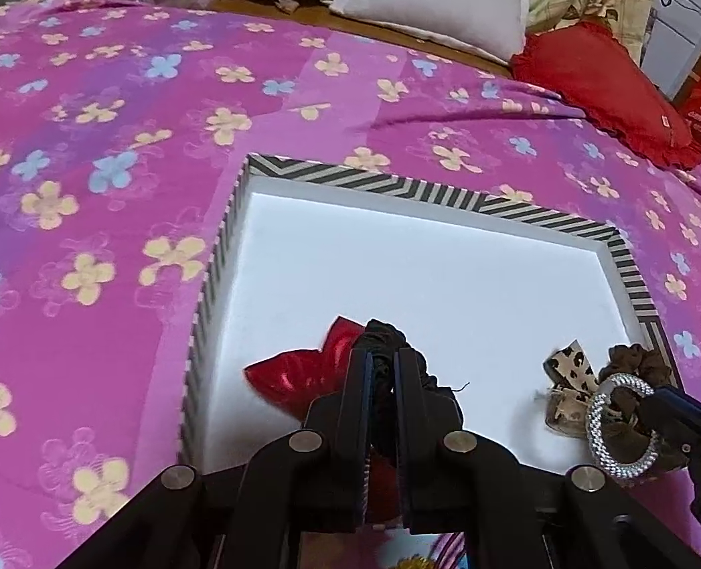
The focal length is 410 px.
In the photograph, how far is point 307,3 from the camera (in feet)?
2.172

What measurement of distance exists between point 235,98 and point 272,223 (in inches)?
7.03

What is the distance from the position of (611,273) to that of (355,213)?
239mm

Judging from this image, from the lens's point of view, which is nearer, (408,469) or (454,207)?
(408,469)

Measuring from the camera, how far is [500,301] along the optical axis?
0.285 metres

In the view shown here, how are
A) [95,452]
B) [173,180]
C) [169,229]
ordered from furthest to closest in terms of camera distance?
1. [173,180]
2. [169,229]
3. [95,452]

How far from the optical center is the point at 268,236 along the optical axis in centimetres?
27.5

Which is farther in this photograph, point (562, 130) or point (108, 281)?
point (562, 130)

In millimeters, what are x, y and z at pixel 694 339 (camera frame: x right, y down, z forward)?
(351, 65, 313)

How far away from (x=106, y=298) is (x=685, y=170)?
84.4cm

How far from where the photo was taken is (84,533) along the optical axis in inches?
5.73

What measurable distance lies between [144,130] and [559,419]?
397 millimetres

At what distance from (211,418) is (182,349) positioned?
45 millimetres

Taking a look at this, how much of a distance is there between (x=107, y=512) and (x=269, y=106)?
0.360m

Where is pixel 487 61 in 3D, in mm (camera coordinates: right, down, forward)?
(266, -440, 694)

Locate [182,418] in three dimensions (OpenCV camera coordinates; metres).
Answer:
(-0.073, 0.058, 0.162)

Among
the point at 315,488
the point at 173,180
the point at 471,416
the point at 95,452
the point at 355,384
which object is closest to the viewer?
the point at 315,488

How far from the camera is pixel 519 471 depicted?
0.218 feet

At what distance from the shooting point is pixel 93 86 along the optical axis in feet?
1.123

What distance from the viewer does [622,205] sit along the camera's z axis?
0.422 metres

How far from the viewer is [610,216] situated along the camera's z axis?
398mm

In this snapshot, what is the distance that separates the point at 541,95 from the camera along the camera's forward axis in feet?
1.774

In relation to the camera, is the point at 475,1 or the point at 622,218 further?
the point at 475,1
